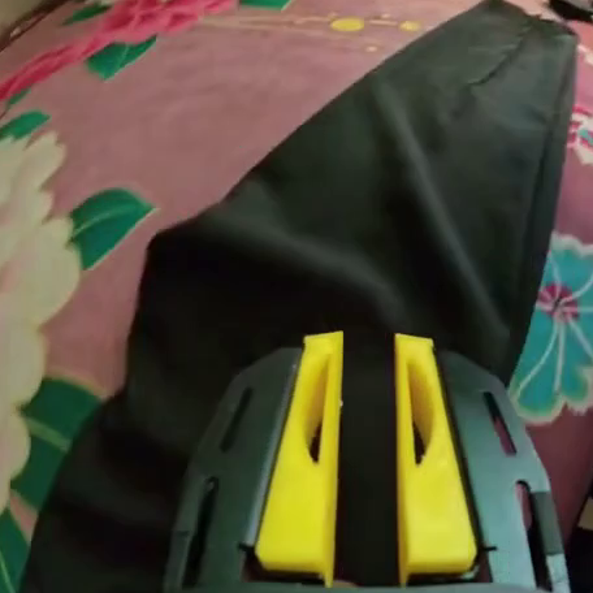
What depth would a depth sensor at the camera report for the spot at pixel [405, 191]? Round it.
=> around 0.26 metres
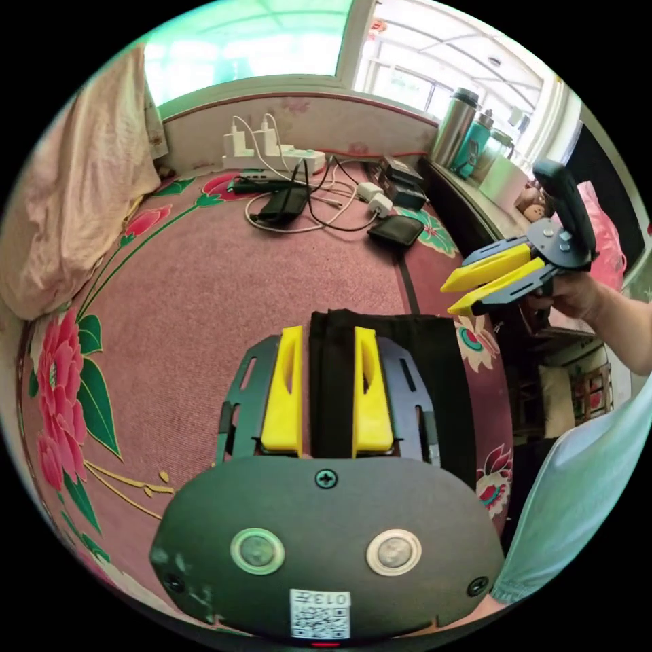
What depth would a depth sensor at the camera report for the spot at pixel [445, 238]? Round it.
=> around 0.34 metres
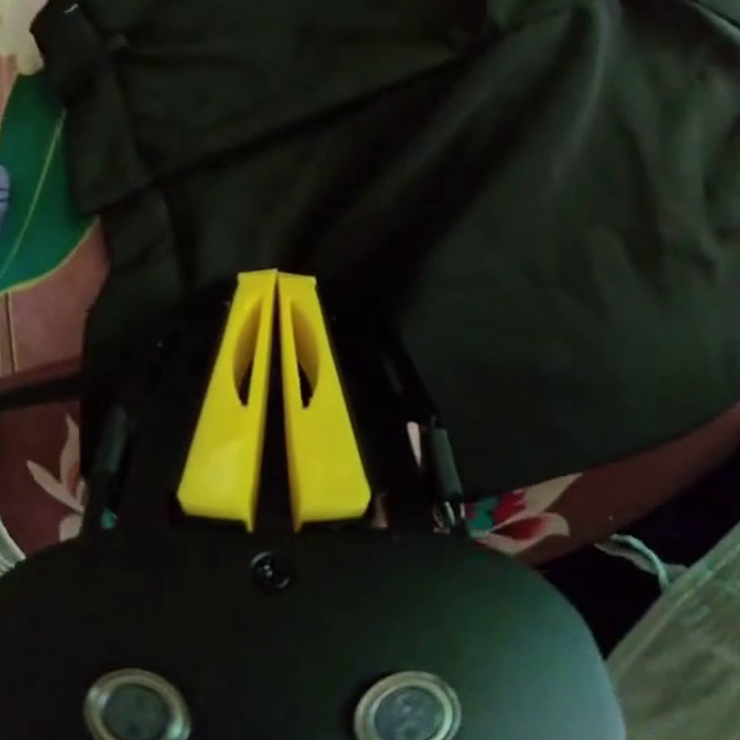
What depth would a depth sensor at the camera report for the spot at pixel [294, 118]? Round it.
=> around 0.13 metres
